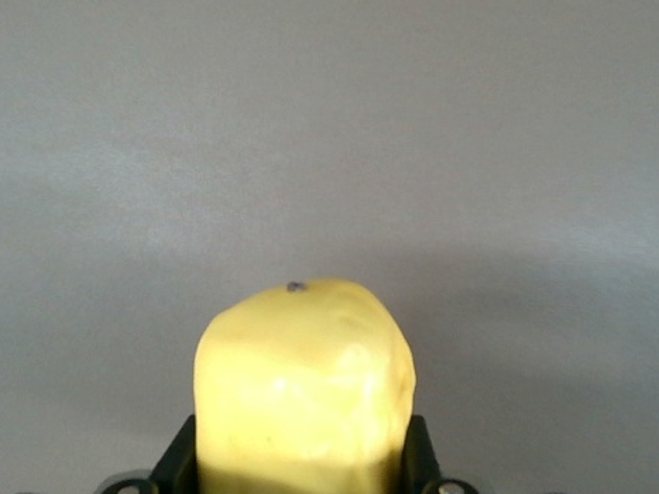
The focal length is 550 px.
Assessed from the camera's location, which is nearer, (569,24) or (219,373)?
(219,373)

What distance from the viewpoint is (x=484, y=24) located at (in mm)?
266

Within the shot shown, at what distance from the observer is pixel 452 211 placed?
0.269 meters

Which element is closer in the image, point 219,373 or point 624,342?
point 219,373

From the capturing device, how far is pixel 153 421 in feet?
0.914

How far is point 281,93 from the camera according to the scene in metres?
0.272

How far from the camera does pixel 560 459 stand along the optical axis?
10.62 inches

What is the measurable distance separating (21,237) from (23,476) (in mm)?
124

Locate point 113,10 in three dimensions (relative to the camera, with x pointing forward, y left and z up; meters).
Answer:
(0.274, 0.107, 0.117)

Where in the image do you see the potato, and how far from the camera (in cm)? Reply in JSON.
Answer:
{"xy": [302, 410], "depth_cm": 12.6}

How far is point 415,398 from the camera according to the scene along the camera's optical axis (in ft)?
0.894

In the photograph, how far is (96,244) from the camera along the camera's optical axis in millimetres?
278

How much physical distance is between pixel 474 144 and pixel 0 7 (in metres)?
0.246

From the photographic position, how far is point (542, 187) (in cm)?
26.7

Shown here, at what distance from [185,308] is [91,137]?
0.098 metres

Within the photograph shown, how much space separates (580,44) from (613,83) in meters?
0.025

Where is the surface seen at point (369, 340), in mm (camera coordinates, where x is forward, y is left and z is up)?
(131, -10, -23)

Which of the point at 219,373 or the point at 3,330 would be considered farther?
the point at 3,330
